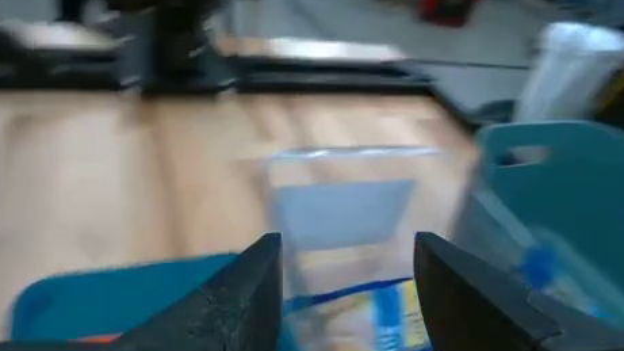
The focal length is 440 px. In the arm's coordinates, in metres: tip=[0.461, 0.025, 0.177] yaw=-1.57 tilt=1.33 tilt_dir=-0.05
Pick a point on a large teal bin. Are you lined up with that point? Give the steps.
Large teal bin: at (586, 220)
Where the gripper would land if it went straight down: below the image
Offset right in the image ~ 0.279 m
Offset up in the image ~ 0.236 m
Image right, in the arm's axes = (cos(yaw), sin(yaw)) = (cos(-1.57), sin(-1.57)) = (0.001, -1.000)
Image up, in the arm's axes = (-sin(yaw), cos(yaw)) = (1.000, 0.001)
Move = offset right * image right + offset up * image up = 0.279 * (0.001, -1.000) + 0.236 * (1.000, 0.001) = (0.236, -0.279) m
New position = tip + move = (0.461, 0.025) + (0.236, -0.279) = (0.697, -0.254) m
Length of the move = sqrt(0.236**2 + (-0.279)**2) = 0.365 m
Lined up (within 0.02 m)? 0.365 >= 0.02, so no
